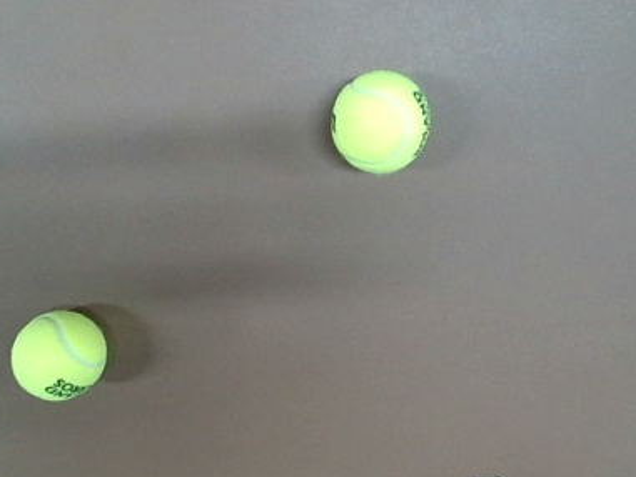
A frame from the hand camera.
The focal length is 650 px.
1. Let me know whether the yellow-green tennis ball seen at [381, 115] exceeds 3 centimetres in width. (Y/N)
Y
